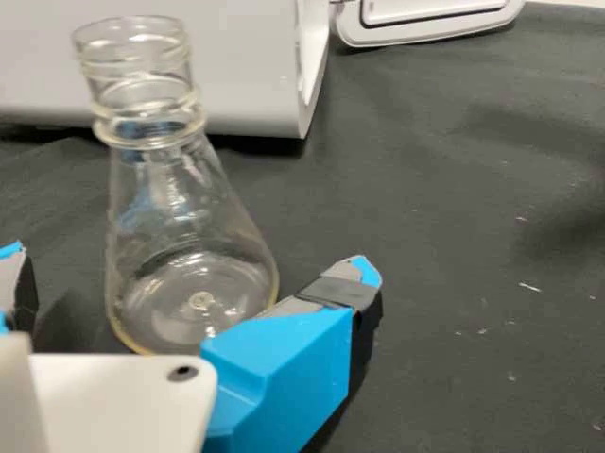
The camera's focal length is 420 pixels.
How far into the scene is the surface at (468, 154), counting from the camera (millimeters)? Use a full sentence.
The surface at (468, 154) lies at roughly 329 millimetres from the camera.

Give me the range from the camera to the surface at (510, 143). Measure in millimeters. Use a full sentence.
The depth of the surface at (510, 143) is 340 millimetres.

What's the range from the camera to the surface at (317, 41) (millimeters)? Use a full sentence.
Measured from the camera, the surface at (317, 41) is 467 millimetres away.

